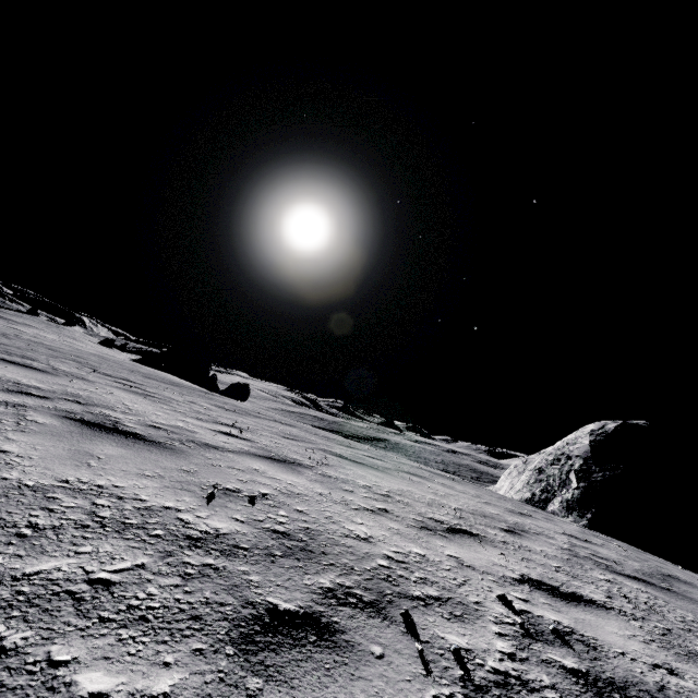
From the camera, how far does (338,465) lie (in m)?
5.43

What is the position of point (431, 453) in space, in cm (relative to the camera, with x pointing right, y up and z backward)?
(1734, -2194, -7350)

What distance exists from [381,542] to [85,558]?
1.75 m

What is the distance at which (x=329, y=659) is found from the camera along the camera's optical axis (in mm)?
1166

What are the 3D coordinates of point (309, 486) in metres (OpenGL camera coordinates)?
(-0.39, -1.35, -3.41)

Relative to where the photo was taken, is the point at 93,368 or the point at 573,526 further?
the point at 93,368

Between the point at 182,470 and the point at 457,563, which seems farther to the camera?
the point at 182,470

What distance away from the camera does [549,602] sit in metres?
2.29

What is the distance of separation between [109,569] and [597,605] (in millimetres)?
3154

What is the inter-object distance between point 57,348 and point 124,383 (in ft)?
23.0

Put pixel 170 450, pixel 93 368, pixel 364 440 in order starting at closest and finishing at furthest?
pixel 170 450 → pixel 93 368 → pixel 364 440

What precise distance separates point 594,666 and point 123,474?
2.75m

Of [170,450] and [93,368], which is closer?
[170,450]

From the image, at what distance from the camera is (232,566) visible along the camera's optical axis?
155cm

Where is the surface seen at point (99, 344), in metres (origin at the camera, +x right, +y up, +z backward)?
(-30.46, 0.60, -42.66)

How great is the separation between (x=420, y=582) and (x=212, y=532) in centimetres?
118

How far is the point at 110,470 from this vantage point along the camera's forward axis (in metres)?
2.26

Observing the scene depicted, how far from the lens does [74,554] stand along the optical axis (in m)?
1.31

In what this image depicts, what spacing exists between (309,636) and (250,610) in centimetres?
24

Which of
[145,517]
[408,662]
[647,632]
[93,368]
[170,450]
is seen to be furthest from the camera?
[93,368]

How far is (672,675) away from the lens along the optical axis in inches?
70.6

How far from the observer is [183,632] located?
110 centimetres

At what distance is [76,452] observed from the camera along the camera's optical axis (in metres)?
2.41
